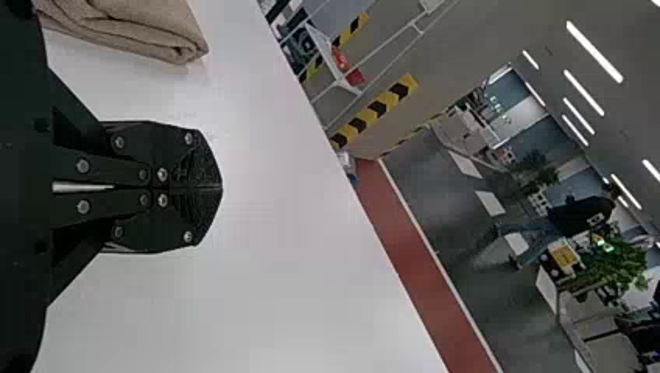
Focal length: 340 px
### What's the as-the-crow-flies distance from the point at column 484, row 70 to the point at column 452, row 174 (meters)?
3.349 m.

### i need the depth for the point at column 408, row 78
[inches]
88.5 in.

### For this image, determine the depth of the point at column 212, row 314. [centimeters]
29.4 cm.

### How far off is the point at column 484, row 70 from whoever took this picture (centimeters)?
255.4 cm.

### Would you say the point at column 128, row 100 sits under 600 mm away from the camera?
Yes.

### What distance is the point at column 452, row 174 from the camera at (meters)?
5.719 m.

